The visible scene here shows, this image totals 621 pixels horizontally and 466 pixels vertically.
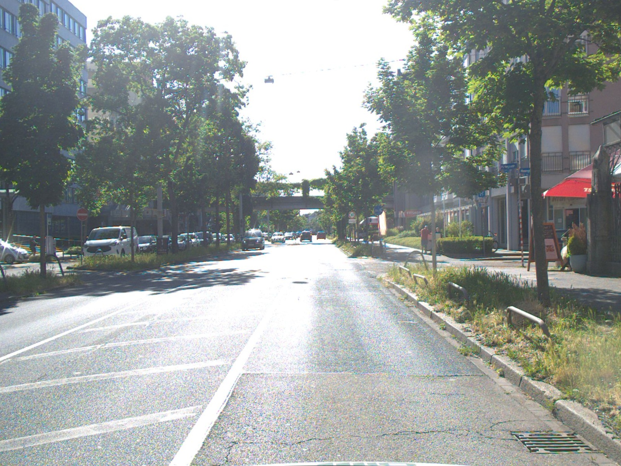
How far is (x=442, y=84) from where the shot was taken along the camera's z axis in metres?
14.9

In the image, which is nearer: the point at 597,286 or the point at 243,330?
the point at 243,330

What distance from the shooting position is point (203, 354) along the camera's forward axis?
805cm

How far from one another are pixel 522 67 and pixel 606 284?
561cm

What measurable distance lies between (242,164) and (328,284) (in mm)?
38443

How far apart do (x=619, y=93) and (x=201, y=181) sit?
27.1 meters

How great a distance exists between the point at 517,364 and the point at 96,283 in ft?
60.3

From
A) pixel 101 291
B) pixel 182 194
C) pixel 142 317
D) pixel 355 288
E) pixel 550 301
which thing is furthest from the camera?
pixel 182 194

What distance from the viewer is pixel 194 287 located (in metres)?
17.6

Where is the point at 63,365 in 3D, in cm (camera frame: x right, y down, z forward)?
(-289, 147, 744)

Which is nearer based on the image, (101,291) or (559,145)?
(101,291)

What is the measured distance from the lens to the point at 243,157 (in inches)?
2197

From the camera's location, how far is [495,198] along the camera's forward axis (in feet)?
135

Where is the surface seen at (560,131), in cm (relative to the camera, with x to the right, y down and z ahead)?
(1308, -508, 3235)

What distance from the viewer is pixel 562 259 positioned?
59.1 feet

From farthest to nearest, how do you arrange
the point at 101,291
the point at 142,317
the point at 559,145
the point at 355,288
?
the point at 559,145 > the point at 101,291 > the point at 355,288 > the point at 142,317

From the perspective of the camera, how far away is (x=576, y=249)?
51.7ft

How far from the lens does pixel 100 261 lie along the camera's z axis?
99.5 feet

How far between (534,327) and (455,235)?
98.0 feet

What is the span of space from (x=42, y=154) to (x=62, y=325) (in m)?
9.71

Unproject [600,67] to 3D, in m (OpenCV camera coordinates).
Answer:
(4.79, -2.61, 10.17)

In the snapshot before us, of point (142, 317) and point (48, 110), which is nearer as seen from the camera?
point (142, 317)

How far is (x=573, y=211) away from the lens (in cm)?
3506
